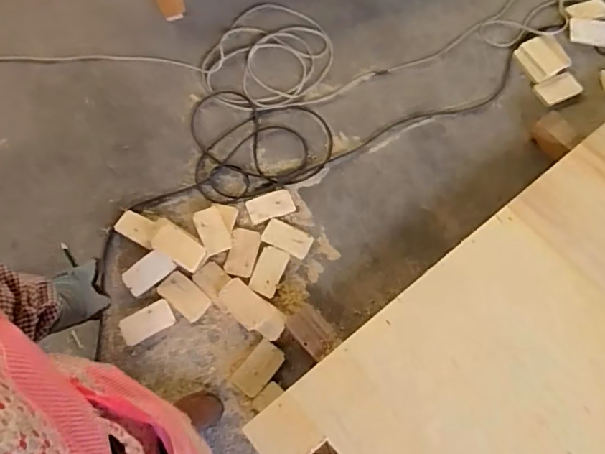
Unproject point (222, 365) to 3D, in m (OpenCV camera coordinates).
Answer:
(-0.210, 0.364, 1.291)

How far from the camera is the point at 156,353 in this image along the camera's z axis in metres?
1.286

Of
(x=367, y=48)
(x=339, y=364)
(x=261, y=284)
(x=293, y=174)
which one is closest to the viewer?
(x=339, y=364)

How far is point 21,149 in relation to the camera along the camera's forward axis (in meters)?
1.499

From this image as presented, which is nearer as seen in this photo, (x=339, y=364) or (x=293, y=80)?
(x=339, y=364)

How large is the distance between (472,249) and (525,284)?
0.163 meters

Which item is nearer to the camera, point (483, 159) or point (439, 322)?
point (439, 322)

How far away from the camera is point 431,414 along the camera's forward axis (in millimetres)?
1206

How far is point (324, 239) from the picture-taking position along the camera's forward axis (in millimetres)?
1416

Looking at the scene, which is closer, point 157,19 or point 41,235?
point 41,235

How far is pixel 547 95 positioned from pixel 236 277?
1.170 meters

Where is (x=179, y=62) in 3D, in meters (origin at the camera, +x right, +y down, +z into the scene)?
(-0.411, -0.547, 1.662)

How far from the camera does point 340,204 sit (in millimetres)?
1506

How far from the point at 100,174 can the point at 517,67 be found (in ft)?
4.571

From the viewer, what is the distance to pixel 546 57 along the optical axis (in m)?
1.707

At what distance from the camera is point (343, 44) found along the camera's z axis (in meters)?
1.699

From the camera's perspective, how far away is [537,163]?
1551 mm

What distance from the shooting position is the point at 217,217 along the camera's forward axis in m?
1.425

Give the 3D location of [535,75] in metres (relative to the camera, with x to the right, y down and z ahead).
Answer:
(0.768, -0.498, 1.676)

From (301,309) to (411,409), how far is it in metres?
0.371

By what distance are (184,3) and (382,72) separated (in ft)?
2.281

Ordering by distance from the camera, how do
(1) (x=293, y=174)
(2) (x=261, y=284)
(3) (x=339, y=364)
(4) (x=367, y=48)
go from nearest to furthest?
1. (3) (x=339, y=364)
2. (2) (x=261, y=284)
3. (1) (x=293, y=174)
4. (4) (x=367, y=48)

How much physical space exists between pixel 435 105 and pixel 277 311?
0.863 m
